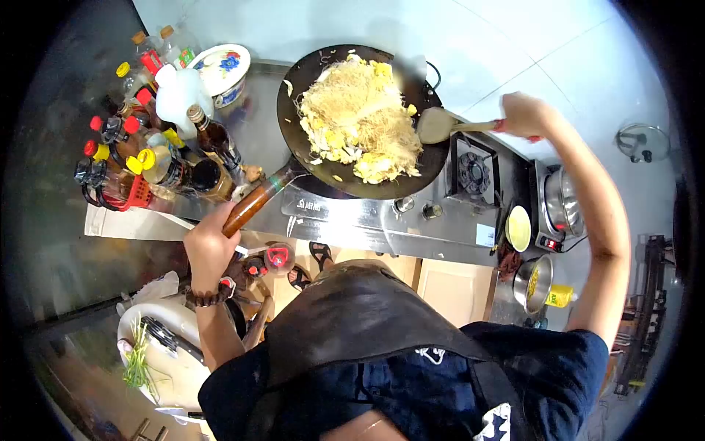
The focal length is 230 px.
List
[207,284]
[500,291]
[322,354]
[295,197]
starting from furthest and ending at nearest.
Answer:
1. [500,291]
2. [295,197]
3. [207,284]
4. [322,354]

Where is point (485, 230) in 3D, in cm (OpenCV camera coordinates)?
(46.8, 1.3, 65.2)

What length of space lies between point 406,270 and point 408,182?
3.253 ft

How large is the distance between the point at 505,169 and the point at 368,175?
696mm

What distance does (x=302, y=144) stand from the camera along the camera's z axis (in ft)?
1.390

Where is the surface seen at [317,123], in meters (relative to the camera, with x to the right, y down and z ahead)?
(-0.060, -0.219, 0.447)

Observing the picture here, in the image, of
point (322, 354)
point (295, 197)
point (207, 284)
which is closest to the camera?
point (322, 354)

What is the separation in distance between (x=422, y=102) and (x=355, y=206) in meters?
0.996

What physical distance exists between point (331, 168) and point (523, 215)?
741 millimetres

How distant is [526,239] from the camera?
0.656m

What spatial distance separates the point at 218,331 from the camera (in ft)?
0.927

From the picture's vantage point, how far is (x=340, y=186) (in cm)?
41.5

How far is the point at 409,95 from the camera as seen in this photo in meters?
0.493

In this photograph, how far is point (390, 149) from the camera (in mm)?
474

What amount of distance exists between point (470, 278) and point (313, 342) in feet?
2.887

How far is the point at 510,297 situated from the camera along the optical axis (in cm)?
69.1

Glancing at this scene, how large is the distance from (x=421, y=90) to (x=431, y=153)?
0.577 ft

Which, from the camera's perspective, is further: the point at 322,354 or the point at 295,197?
the point at 295,197

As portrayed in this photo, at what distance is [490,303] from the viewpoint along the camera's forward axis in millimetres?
673

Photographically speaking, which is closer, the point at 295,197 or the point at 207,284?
the point at 207,284

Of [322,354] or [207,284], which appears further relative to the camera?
[207,284]

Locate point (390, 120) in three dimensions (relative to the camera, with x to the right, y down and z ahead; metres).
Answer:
(0.101, -0.238, 0.462)

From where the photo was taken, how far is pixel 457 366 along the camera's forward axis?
0.560ft
